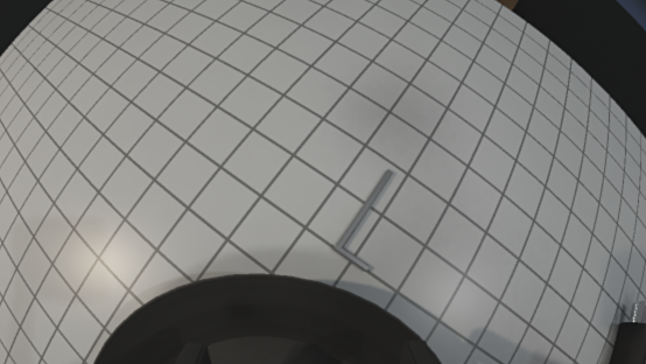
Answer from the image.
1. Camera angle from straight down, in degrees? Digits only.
20
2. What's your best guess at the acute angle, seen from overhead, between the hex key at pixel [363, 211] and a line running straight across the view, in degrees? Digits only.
55
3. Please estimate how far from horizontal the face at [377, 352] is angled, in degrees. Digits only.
33
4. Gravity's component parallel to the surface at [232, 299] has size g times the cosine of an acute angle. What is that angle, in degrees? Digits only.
56
